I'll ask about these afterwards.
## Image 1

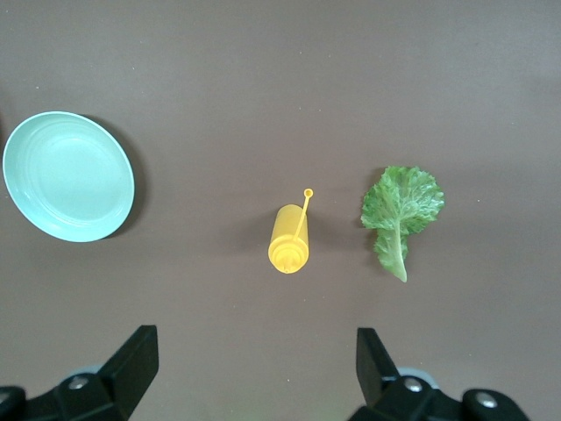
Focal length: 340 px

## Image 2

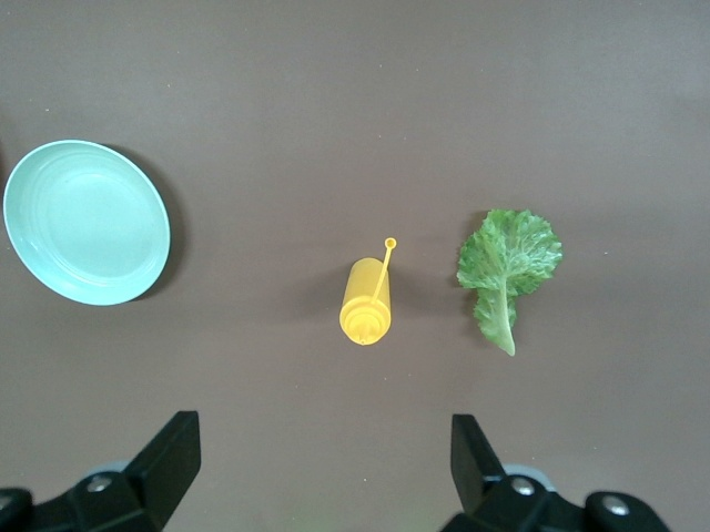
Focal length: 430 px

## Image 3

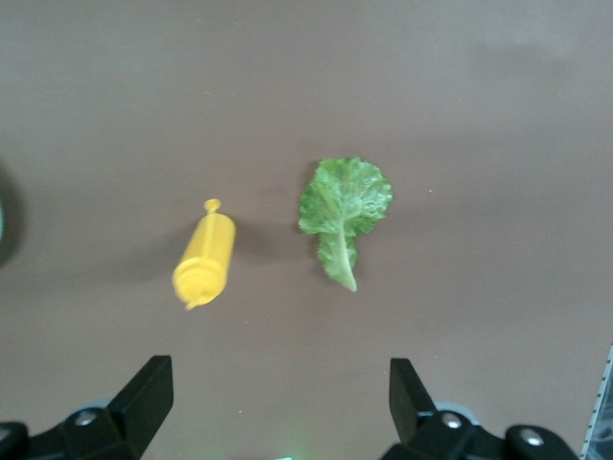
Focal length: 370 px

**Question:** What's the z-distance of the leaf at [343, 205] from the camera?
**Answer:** 46.6 centimetres

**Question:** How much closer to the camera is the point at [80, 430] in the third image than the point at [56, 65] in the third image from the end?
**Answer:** 38.5 centimetres

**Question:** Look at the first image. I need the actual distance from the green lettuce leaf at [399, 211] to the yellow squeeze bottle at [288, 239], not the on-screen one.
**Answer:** 20.2 centimetres

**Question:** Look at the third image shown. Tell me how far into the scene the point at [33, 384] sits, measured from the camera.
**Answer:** 53.3 centimetres

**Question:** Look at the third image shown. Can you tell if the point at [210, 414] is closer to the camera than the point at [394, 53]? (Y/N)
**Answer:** N

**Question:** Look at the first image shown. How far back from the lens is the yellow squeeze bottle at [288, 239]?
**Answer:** 39.1 centimetres

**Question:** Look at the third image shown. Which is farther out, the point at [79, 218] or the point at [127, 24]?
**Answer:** The point at [79, 218]

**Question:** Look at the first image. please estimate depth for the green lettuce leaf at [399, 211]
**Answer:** 50.2 centimetres

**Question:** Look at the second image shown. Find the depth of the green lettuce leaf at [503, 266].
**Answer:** 50.2 centimetres

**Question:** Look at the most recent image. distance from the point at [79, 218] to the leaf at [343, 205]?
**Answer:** 32.9 centimetres

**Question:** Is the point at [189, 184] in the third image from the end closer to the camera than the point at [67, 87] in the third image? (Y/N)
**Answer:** N

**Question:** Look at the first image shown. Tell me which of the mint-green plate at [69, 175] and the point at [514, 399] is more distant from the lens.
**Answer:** The point at [514, 399]

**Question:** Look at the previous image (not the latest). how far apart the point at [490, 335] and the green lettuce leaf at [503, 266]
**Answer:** 8.4 centimetres

